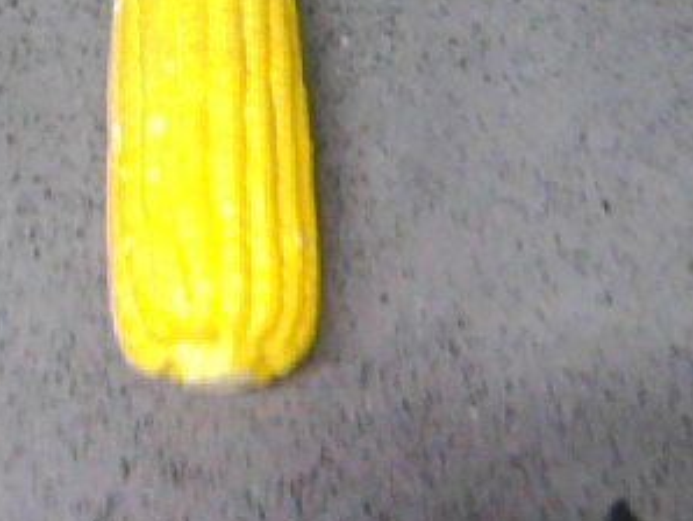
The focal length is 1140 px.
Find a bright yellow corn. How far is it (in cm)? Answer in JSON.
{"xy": [212, 222], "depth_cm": 26.1}
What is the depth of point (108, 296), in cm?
30.2
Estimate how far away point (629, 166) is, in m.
0.32
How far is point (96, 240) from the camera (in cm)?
30.7
